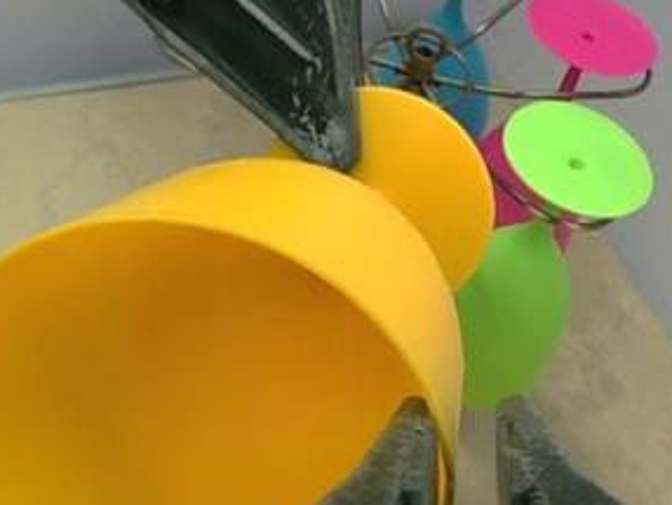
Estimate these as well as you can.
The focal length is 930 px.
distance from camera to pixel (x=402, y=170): 11.4 in
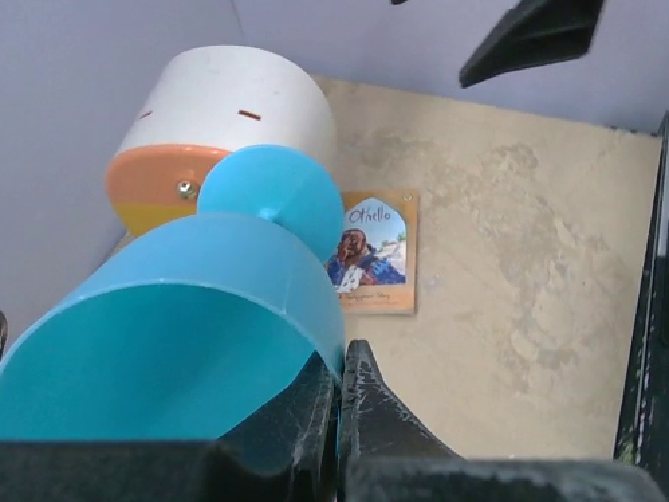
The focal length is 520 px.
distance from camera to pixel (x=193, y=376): 7.2 in
